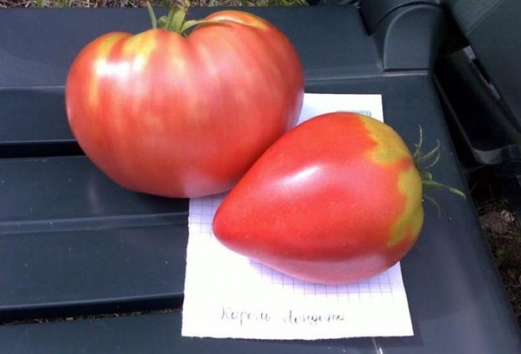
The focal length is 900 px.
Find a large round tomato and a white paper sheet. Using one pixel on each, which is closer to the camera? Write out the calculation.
Large round tomato: at (184, 103), depth: about 40.2 cm
White paper sheet: at (277, 293), depth: about 44.4 cm
Compare the depths: 40.2 < 44.4
Answer: large round tomato
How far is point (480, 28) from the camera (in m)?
0.51
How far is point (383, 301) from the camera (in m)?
0.45
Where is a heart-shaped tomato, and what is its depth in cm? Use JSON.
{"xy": [326, 201], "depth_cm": 40.5}
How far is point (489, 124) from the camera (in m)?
0.58
